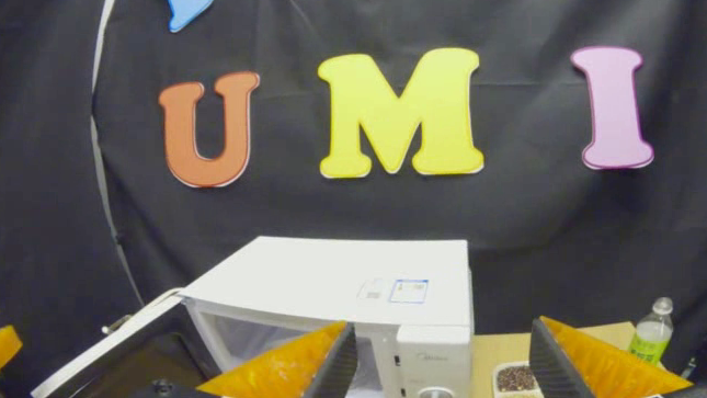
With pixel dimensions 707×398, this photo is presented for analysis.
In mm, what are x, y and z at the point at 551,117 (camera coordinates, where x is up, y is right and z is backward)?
(193, 403, -621)

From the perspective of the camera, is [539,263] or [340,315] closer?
[340,315]

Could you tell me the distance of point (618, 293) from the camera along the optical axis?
63.8 centimetres

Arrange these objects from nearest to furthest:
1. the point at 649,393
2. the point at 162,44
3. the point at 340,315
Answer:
the point at 649,393 → the point at 340,315 → the point at 162,44

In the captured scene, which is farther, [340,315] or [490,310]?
[490,310]

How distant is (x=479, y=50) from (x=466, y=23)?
0.259 feet

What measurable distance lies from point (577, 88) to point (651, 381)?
2.373ft

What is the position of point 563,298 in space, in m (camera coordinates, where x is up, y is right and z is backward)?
(-0.276, 0.482, -0.685)

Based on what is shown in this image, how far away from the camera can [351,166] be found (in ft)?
2.524

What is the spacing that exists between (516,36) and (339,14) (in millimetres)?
401

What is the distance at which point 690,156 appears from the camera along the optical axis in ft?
1.664

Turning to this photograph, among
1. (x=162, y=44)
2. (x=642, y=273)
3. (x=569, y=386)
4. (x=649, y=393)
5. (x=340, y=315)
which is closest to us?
(x=649, y=393)

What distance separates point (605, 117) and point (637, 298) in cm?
52.2

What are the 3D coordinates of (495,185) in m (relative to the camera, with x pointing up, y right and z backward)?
(0.031, 0.296, -0.689)

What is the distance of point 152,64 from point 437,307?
3.259 feet

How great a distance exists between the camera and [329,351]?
12.0 cm

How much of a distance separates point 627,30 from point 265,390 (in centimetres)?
88.1

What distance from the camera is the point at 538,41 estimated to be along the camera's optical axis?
59.7 centimetres

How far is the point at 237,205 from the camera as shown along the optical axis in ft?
2.783

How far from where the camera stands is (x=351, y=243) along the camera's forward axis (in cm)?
64.6

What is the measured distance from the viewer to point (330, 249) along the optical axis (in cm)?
62.5

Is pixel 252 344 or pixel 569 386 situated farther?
pixel 252 344

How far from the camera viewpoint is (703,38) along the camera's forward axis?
0.412 metres
